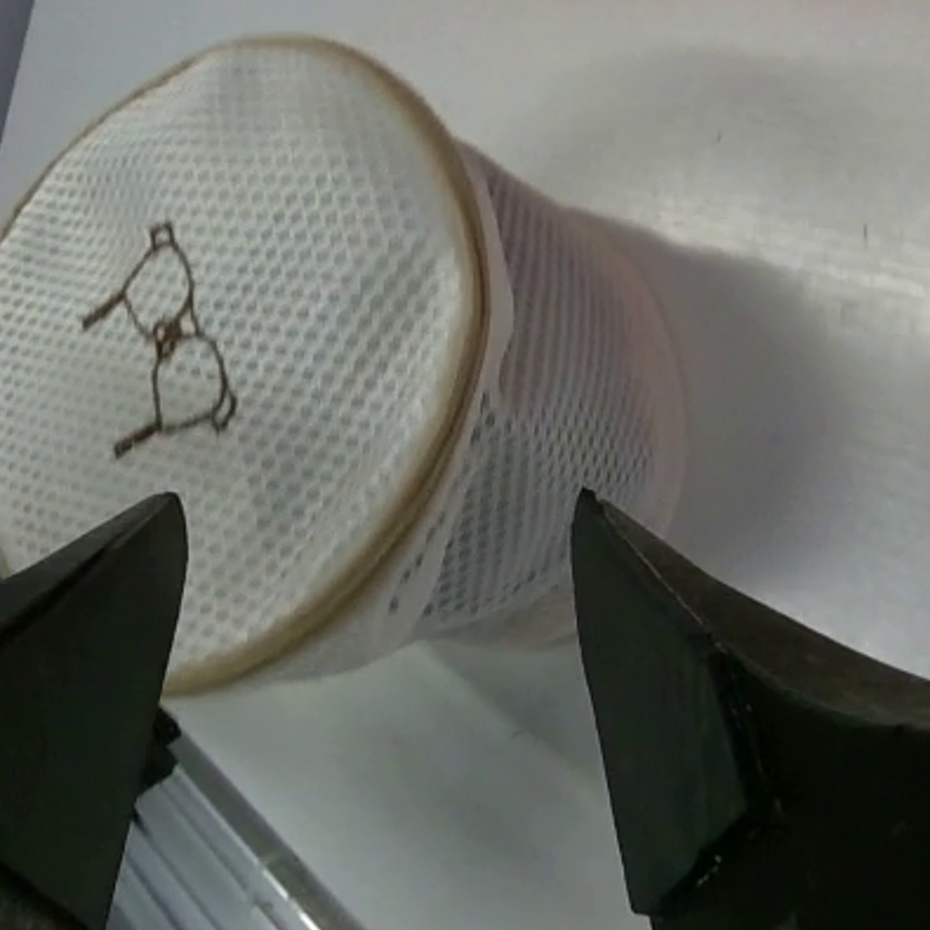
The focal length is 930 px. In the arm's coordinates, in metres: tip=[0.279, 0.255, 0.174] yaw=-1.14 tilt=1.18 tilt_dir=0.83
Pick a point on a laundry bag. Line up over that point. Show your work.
Laundry bag: at (271, 337)
Spot straight below the gripper: (785, 527)
Offset right in the image ≈ -0.054 m
Offset up in the image ≈ 0.040 m
Image right, in the arm's axes = (cos(yaw), sin(yaw)) = (cos(-1.14), sin(-1.14)) = (0.418, -0.909)
Image up, in the arm's axes = (-sin(yaw), cos(yaw)) = (0.909, 0.418)
Move = offset right · image right + offset up · image up = -0.054 · (0.418, -0.909) + 0.040 · (0.909, 0.418) = (0.014, 0.066) m
Goal = tip + move = (0.279, 0.255) + (0.014, 0.066) = (0.293, 0.321) m
Length of the move = √(0.014² + 0.066²) = 0.067 m
Lined up to begin with (within 0.02 m)? 0.067 ≥ 0.02, so no
